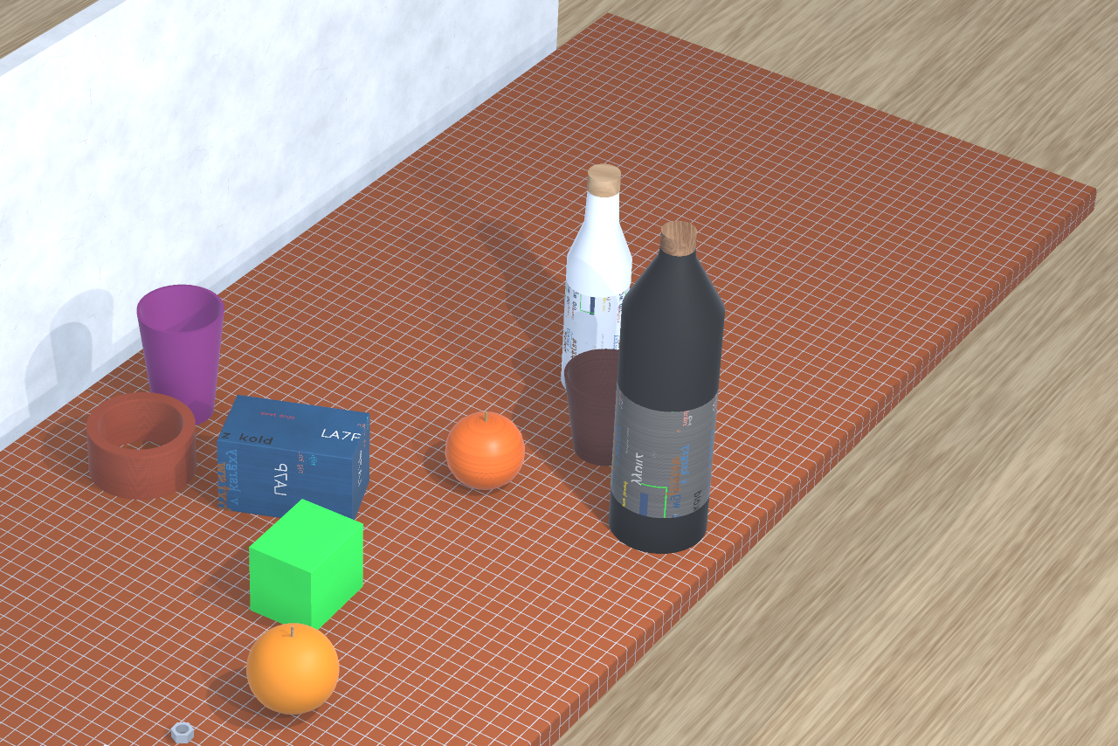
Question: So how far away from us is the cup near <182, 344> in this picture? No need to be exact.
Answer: 10 feet

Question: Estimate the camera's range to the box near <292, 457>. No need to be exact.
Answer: 9 feet

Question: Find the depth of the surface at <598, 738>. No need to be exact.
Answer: 12 feet

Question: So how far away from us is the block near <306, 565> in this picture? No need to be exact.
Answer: 9 feet

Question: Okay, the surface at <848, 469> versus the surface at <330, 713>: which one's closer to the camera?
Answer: The surface at <330, 713>

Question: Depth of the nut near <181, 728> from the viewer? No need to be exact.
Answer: 9 feet

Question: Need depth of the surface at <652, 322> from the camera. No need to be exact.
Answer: 9 feet

